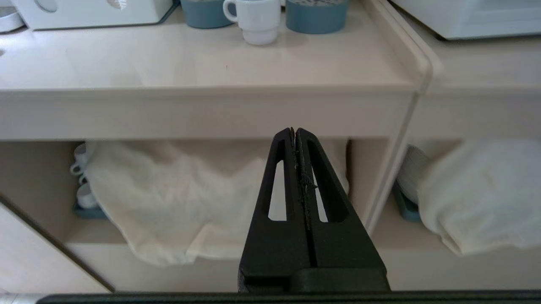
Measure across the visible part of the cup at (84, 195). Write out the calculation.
Actual span ~ 6.9 cm
Edge pixels: (80, 186), (90, 208)
Span in pixels = sqrt((90 - 80)**2 + (208 - 186)**2) = 24 px
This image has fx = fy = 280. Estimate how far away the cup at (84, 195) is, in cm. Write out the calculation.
Distance from the camera = focal length * actual span / span in pixels = 280 * 6.9 / 24 = 80.5 cm
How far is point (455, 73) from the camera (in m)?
0.40
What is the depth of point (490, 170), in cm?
63.0
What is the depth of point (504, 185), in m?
0.65
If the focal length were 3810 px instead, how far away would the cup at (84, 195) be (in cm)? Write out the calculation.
Distance from the camera = focal length * actual span / span in pixels = 3810 * 6.9 / 24 = 1095.4 cm
